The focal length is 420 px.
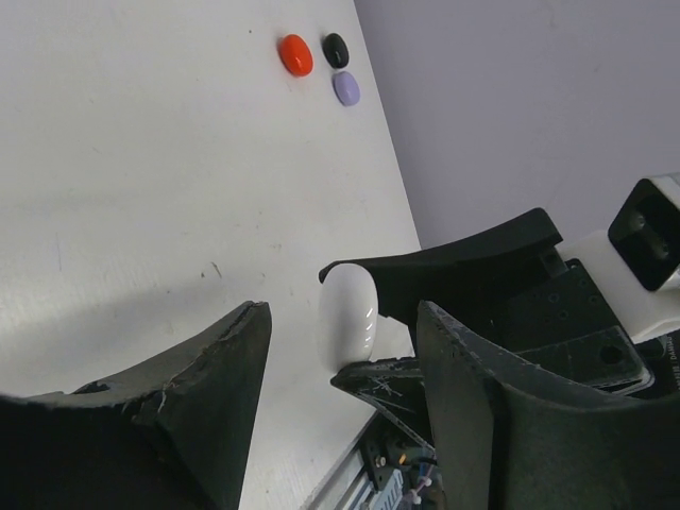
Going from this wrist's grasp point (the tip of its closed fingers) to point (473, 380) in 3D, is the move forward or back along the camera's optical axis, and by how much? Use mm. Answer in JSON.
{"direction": "back", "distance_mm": 68}

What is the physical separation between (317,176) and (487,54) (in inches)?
15.92

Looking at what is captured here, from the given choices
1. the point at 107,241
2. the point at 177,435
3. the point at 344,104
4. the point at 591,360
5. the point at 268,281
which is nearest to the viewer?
the point at 177,435

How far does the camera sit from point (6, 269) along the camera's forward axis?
0.225m

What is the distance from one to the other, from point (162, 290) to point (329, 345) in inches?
7.22

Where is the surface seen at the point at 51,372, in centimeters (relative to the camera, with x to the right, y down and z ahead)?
(-16.4, 6.4, 23.3)

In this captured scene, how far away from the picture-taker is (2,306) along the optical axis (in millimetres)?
220

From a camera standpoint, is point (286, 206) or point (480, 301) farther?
point (286, 206)

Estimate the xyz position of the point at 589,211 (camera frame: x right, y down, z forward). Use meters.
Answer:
(0.405, -0.077, 0.673)

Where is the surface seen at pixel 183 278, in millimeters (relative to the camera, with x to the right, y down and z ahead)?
(-121, 15, 320)

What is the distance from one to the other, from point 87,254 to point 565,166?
686mm

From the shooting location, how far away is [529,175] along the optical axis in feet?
2.301

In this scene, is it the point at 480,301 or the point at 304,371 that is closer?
the point at 480,301

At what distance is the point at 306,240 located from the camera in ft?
1.538

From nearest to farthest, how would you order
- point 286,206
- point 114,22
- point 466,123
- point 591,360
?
1. point 591,360
2. point 114,22
3. point 286,206
4. point 466,123

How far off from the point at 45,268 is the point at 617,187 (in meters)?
0.741

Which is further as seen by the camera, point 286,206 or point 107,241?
point 286,206

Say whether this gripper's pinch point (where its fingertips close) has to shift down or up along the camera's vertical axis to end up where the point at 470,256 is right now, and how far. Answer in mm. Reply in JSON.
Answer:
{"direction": "up", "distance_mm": 19}

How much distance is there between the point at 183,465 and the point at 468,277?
0.175 meters

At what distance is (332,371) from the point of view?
17.3cm

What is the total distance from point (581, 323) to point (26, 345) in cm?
28.7

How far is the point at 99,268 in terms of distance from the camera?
0.268 meters

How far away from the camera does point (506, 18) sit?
666 mm

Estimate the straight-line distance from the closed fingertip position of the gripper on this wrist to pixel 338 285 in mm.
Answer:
28

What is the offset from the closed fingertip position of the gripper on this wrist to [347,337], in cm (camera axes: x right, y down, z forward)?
(0.3, 1.3, 1.8)

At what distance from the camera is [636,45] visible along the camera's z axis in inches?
23.56

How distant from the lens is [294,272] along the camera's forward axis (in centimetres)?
43.9
